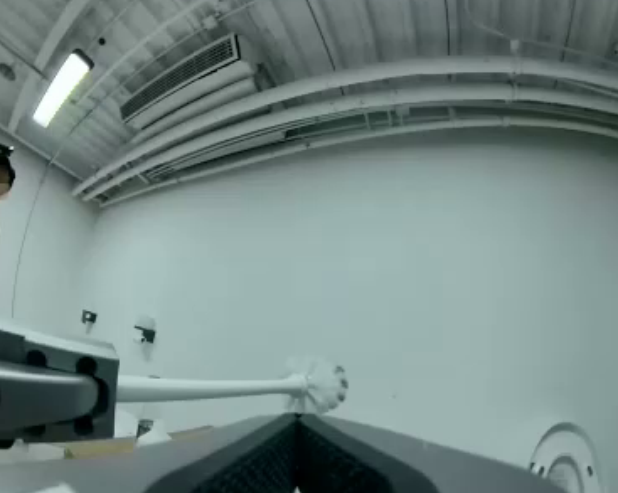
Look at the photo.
What is the direct line distance between the point at column 351, row 340 and the point at column 207, row 64?
(A) 175 centimeters
(B) 97 centimeters
(C) 316 centimeters
(D) 572 centimeters
(A) 175 centimeters
What is the distance between the camera and the point at column 207, row 64?
(A) 135 centimeters
(B) 66 centimeters
(A) 135 centimeters
What's the range from the camera to the point at column 351, row 340?
(A) 223 centimeters
(B) 108 centimeters
(C) 25 centimeters
(D) 52 centimeters
(B) 108 centimeters
Depth to the point at column 292, row 313, please.
(A) 59 centimeters
(B) 263 centimeters
(C) 124 centimeters
(C) 124 centimeters
